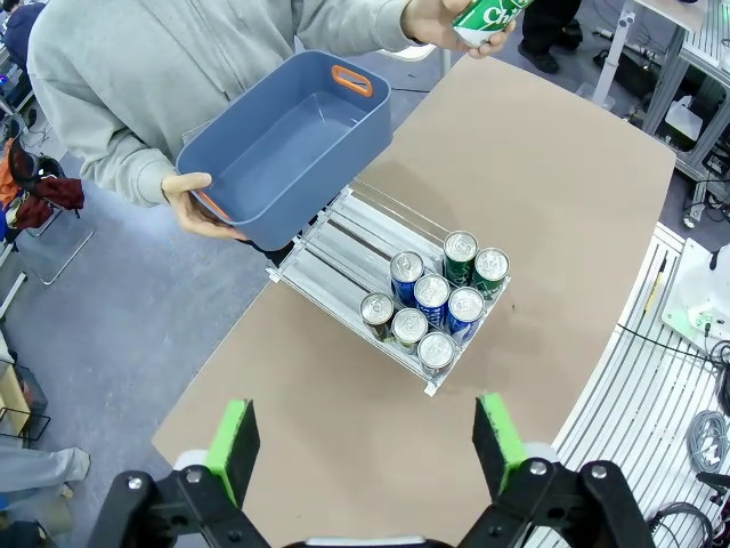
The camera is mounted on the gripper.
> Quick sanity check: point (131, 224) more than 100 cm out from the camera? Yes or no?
yes
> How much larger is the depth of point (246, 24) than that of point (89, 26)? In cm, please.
about 16.8 cm
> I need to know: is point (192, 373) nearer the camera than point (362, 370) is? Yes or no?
no
